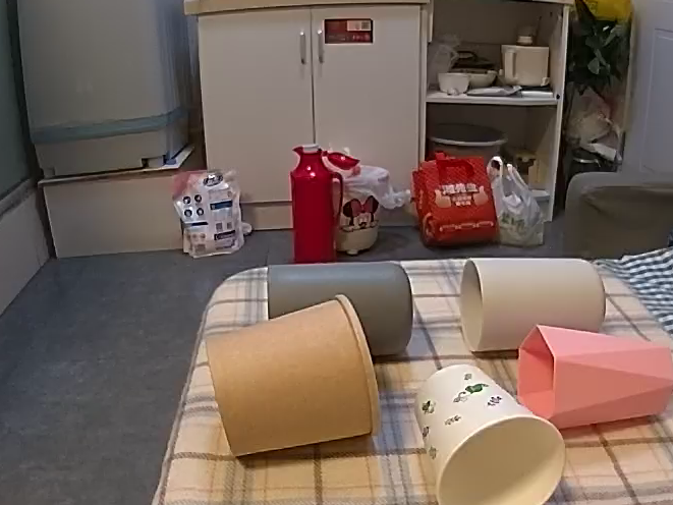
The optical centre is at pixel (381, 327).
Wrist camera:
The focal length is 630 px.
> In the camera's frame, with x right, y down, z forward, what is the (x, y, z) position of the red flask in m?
(-0.129, -0.432, 1.691)
